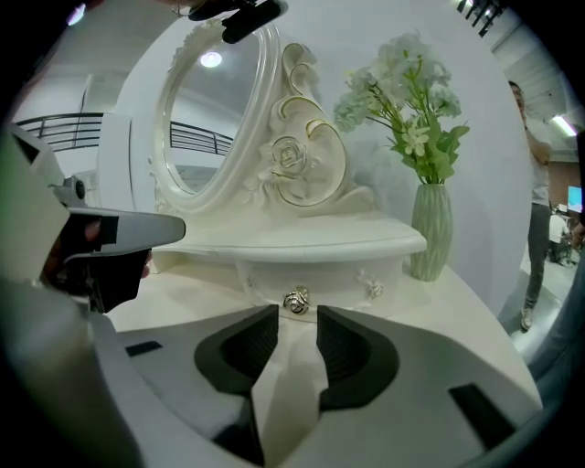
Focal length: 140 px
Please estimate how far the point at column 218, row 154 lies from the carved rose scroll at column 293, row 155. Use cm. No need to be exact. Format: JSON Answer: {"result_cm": 498}
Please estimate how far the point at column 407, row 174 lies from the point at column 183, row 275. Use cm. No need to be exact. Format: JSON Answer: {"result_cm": 53}
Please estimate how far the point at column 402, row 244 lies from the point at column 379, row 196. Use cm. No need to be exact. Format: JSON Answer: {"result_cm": 19}
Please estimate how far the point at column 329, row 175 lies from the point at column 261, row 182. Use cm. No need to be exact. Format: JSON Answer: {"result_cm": 12}
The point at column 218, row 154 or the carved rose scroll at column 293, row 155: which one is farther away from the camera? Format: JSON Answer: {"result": "point at column 218, row 154"}
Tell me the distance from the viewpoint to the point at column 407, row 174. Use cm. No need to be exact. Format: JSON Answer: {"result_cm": 19}
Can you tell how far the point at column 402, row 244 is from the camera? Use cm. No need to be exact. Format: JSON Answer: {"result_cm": 7}
